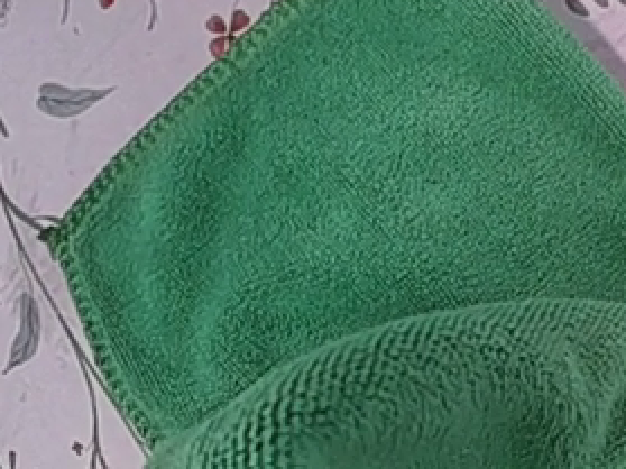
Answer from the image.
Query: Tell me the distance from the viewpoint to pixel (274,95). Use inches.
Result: roughly 7.6 inches
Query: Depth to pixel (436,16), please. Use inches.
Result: roughly 7.1 inches
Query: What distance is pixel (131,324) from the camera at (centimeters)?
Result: roughly 19.8 centimeters
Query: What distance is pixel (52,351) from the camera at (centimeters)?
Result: roughly 21.8 centimeters
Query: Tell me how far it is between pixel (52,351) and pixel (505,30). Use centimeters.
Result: roughly 15.5 centimeters
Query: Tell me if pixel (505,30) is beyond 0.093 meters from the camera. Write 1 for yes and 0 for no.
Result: 1
